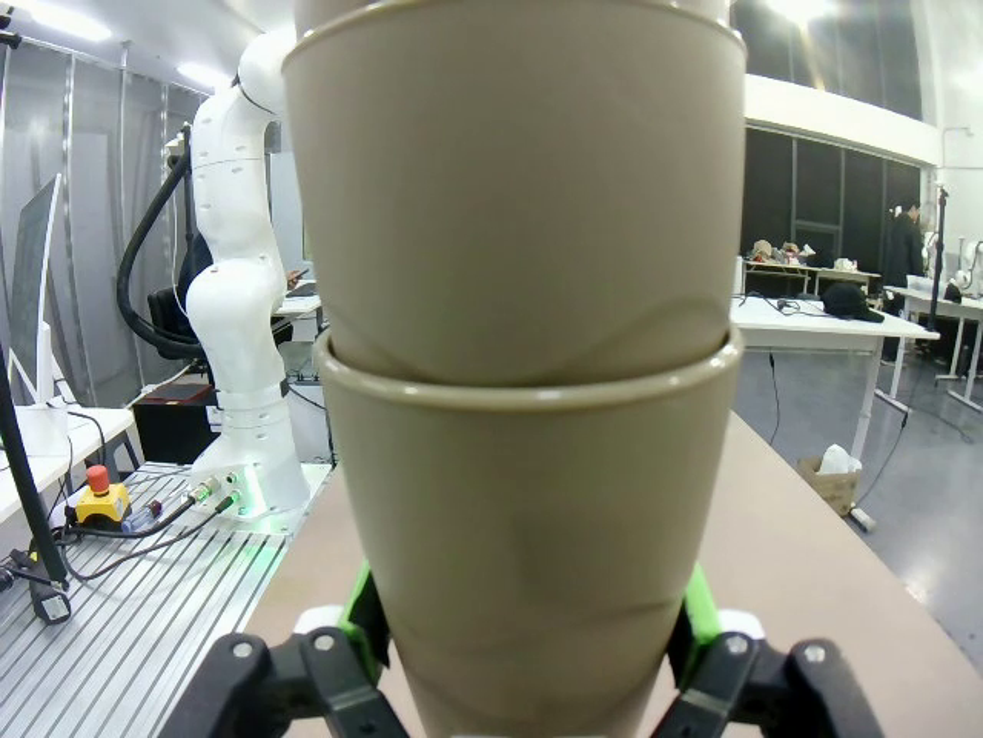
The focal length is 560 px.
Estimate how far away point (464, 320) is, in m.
0.07
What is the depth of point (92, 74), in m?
2.46
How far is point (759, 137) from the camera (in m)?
5.50
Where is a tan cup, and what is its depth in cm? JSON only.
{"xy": [530, 518], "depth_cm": 7.6}
